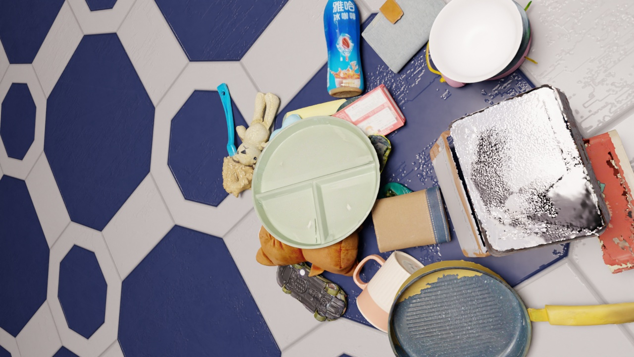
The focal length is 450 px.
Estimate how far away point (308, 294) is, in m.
0.834
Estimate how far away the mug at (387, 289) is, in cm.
74.4
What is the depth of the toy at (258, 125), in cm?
91.2
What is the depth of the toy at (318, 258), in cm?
81.7
